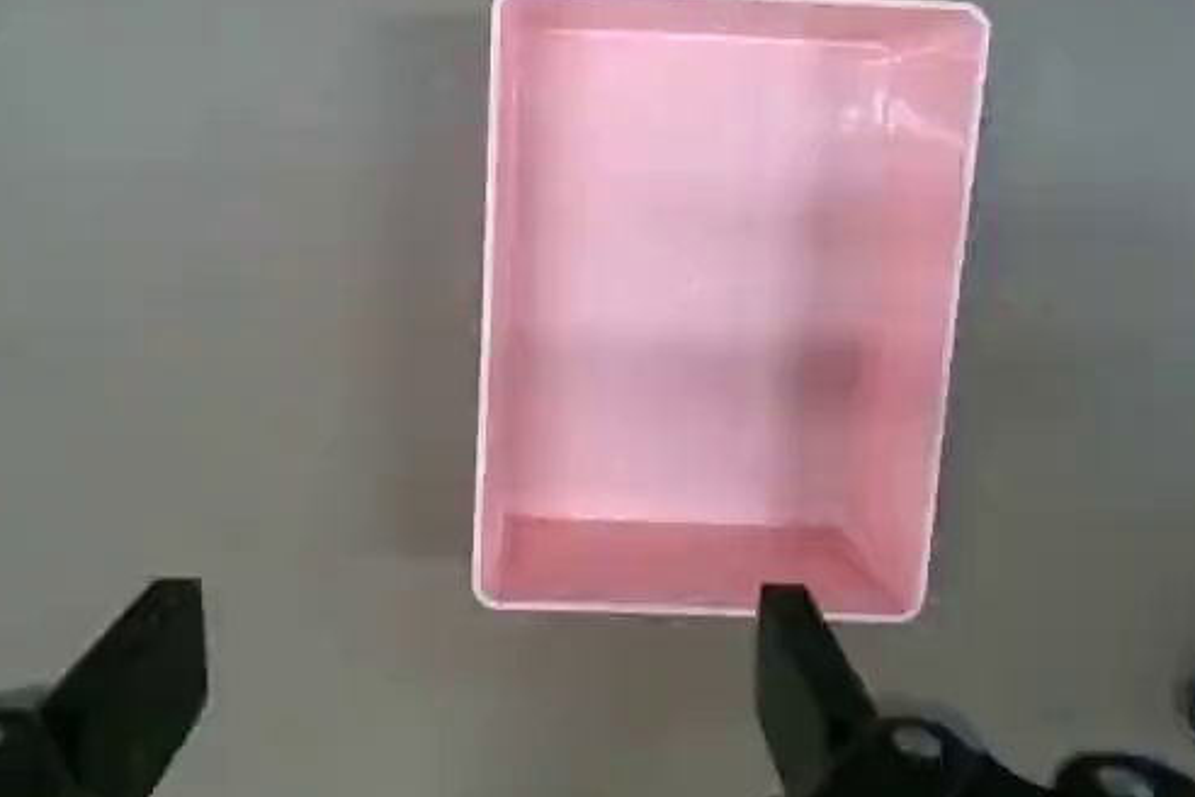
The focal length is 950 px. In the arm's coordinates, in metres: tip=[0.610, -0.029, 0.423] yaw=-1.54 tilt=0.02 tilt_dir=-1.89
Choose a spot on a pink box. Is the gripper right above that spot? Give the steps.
Pink box: pixel (727, 295)
Where the gripper would land: (518, 285)
Offset right in the image ≈ 0.127 m
Offset up in the image ≈ -0.008 m
Image right, in the arm's axes = (cos(yaw), sin(yaw)) = (cos(-1.54), sin(-1.54)) = (0.031, -1.000)
Image up, in the arm's axes = (-sin(yaw), cos(yaw)) = (1.000, 0.031)
Move = offset right · image right + offset up · image up = 0.127 · (0.031, -1.000) + (-0.008) · (1.000, 0.031) = (-0.004, -0.127) m
Goal = tip + move = (0.610, -0.029) + (-0.004, -0.127) = (0.606, -0.156) m
Distance to move = √((-0.004)² + (-0.127)²) = 0.127 m
Lined up (within 0.02 m)? 0.127 ≥ 0.02, so no
